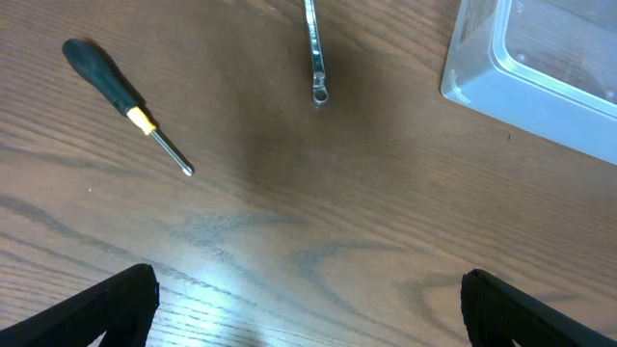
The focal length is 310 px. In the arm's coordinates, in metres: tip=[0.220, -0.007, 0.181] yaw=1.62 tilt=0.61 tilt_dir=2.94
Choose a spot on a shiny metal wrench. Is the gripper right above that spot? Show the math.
Shiny metal wrench: at (320, 93)
Spot straight below the gripper: (271, 238)
Gap right in the picture ≈ 0.043 m
Gap up in the picture ≈ 0.139 m
Picture right, in the arm's axes = (cos(yaw), sin(yaw)) = (cos(1.62), sin(1.62)) = (-0.049, 0.999)
Picture up, in the arm's axes = (-sin(yaw), cos(yaw)) = (-0.999, -0.049)
Move = gap right × picture right + gap up × picture up = 0.043 × (-0.049, 0.999) + 0.139 × (-0.999, -0.049) = (-0.141, 0.036) m
New position = tip + move = (0.220, -0.007) + (-0.141, 0.036) = (0.079, 0.029) m
Length of the move = √((-0.141)² + 0.036²) = 0.146 m
Lined up (within 0.02 m)? 0.146 ≥ 0.02, so no
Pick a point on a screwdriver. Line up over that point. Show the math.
Screwdriver: at (87, 59)
Spot straight below the gripper: (271, 238)
Gap right in the picture ≈ -0.158 m
Gap up in the picture ≈ 0.147 m
Picture right, in the arm's axes = (cos(yaw), sin(yaw)) = (cos(1.62), sin(1.62)) = (-0.049, 0.999)
Picture up, in the arm's axes = (-sin(yaw), cos(yaw)) = (-0.999, -0.049)
Move = gap right × picture right + gap up × picture up = -0.158 × (-0.049, 0.999) + 0.147 × (-0.999, -0.049) = (-0.139, -0.165) m
New position = tip + move = (0.220, -0.007) + (-0.139, -0.165) = (0.081, -0.172) m
Length of the move = √((-0.139)² + (-0.165)²) = 0.216 m
Lined up before the move (within 0.02 m)? 0.216 ≥ 0.02, so no
